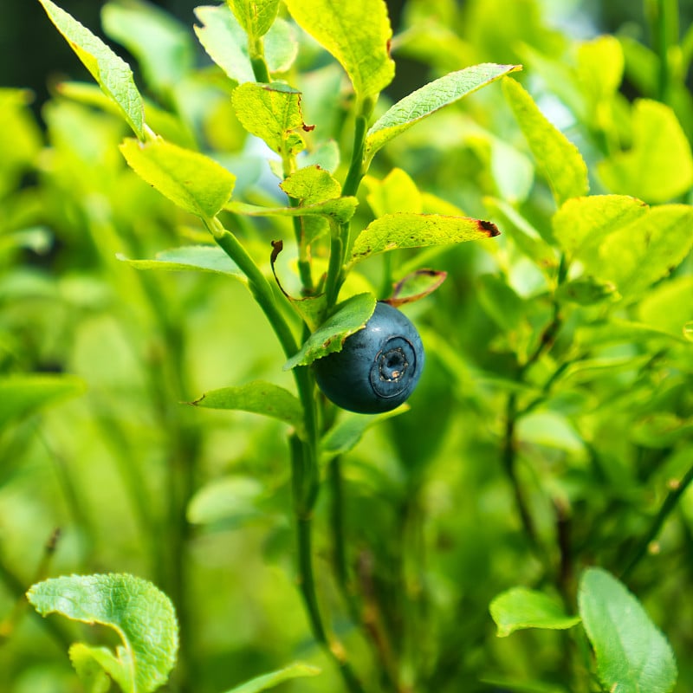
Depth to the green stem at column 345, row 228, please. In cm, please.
approximately 8.1 cm
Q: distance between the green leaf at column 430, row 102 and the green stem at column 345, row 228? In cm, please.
approximately 1.1 cm
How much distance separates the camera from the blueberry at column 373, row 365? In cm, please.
approximately 8.3 cm
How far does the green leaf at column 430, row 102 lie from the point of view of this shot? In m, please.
approximately 0.078 m
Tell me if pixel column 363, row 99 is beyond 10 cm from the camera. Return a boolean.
false
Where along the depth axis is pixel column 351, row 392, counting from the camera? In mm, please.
approximately 84 mm
